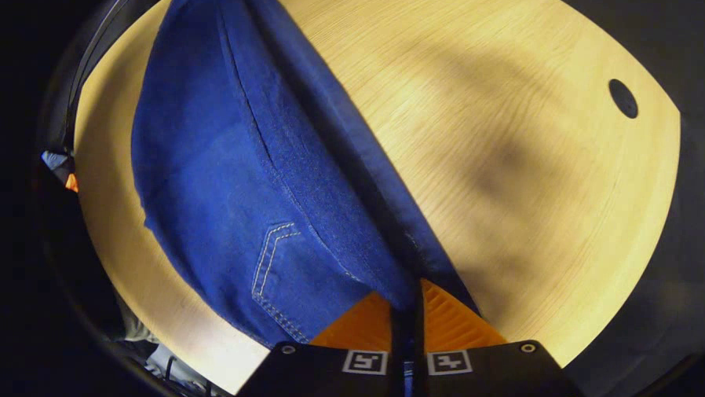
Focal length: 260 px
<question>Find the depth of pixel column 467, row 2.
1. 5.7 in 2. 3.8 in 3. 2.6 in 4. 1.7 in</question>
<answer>1.</answer>
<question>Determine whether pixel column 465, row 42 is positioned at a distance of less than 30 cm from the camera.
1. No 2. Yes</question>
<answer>2.</answer>
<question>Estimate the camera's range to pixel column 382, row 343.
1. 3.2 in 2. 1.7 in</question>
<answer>1.</answer>
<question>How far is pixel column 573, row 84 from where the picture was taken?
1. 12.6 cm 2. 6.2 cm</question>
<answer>1.</answer>
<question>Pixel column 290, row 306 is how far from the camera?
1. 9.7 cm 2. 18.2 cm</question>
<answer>2.</answer>
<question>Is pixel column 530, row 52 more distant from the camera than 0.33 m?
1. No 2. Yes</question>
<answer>1.</answer>
